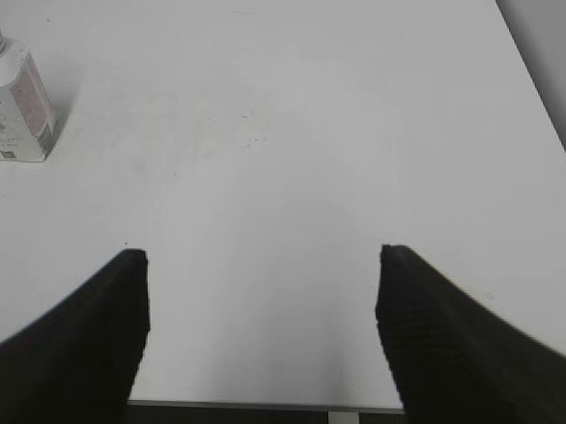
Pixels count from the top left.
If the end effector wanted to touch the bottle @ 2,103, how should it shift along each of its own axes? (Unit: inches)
7.8 inches to the left / 1.0 inches down / 10.6 inches forward.
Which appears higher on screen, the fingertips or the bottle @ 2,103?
The bottle @ 2,103.
